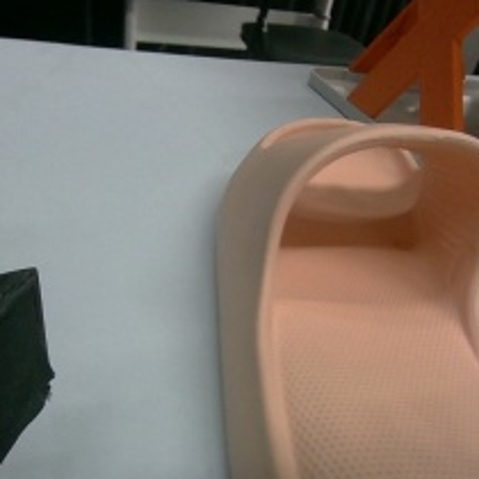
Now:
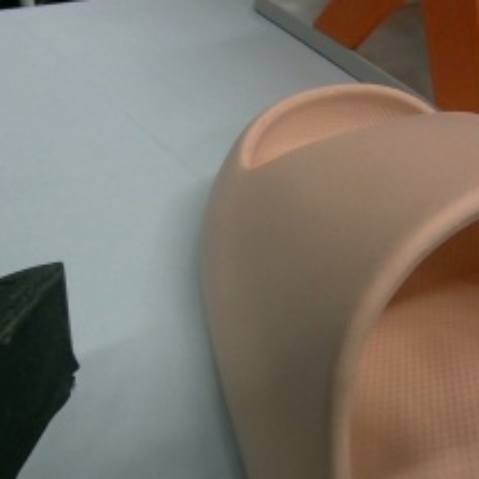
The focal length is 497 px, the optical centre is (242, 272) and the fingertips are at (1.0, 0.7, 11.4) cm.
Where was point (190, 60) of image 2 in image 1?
[251, 106]
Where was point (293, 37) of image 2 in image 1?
[331, 106]
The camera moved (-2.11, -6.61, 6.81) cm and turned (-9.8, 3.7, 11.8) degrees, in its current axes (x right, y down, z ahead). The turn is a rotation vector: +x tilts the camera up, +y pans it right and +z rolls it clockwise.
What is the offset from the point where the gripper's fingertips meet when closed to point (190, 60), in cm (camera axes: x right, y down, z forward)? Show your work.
Match in image 1: (251, 106)
Lens distortion: small
With the camera's turn undone = (251, 106) rotated by (9.8, -3.7, -11.8) degrees = (172, 10)
Disparity in y = 10 - 60 = -50 px
Pixels from centre = 10 - 272 = -262 px
Depth = (focal length * move down - pixels from centre * move ahead) / disparity = (497 * (-6.61) - (-262) * 6.81) / (-50) = (-3285.17 - (-1784.22)) / (-50) = -1500.95 / (-50) = 30.0 cm
Right of the camera = (x - centre x) * depth / focal length = (190 - 242) * 30.0 / 497 = -3.1 cm
Down from the camera = (y - centre y) * depth / focal length = (60 - 272) * 30.0 / 497 = -12.8 cm
From the fingertips = (right, down, depth) - fingertips = (-3.1, -12.8, 30.0) - (1.0, 0.7, 11.4) = (-4.1, -13.5, 18.6) cm
Is that point where the fingertips would close? no
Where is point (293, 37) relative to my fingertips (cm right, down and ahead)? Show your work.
Match in image 1: (331, 106)
Lens distortion: small
With the camera's turn undone = (331, 106) rotated by (9.8, -3.7, -11.8) degrees = (257, -6)
Disparity in y = -6 - 37 = -43 px
Pixels from centre = -6 - 272 = -278 px
Depth = (focal length * move down - pixels from centre * move ahead) / disparity = (497 * (-6.61) - (-278) * 6.81) / (-43) = (-3285.17 - (-1893.18)) / (-43) = -1391.99 / (-43) = 32.4 cm
Right of the camera = (x - centre x) * depth / focal length = (293 - 242) * 32.4 / 497 = 3.3 cm
Down from the camera = (y - centre y) * depth / focal length = (37 - 272) * 32.4 / 497 = -15.3 cm
From the fingertips = (right, down, depth) - fingertips = (3.3, -15.3, 32.4) - (1.0, 0.7, 11.4) = (2.3, -16.0, 21.0) cm
Is that point where the fingertips would close? no
